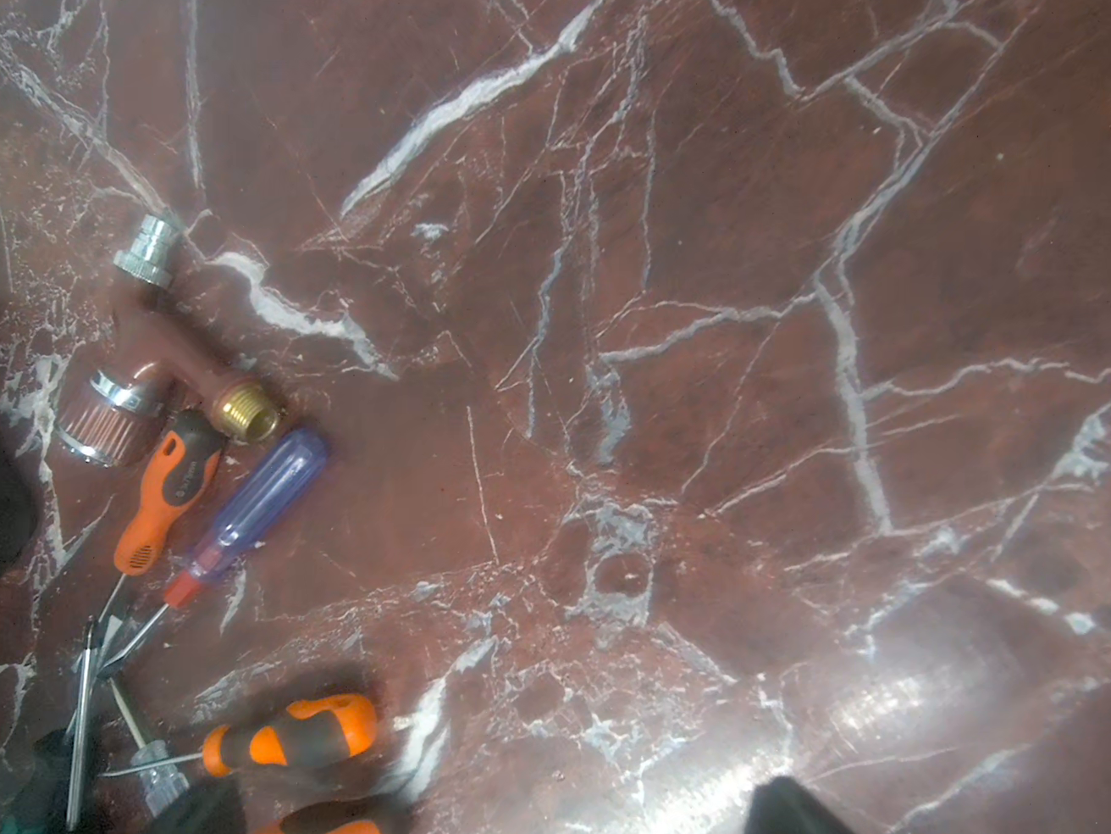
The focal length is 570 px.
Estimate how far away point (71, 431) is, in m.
0.254
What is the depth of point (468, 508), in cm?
23.5
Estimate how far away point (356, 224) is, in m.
0.252
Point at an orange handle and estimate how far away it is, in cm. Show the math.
Position in the image: (179, 475)
Edge pixels: (121, 572), (209, 423)
Apparent span = sqrt((209 - 121)^2 + (572 - 423)^2) = 173 px
Physical span: about 8.4 cm
Depth = focal length * physical span / apparent span = 570 * 8.4 / 173 = 27.7 cm
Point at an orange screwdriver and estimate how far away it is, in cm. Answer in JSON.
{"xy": [320, 732], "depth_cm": 23.1}
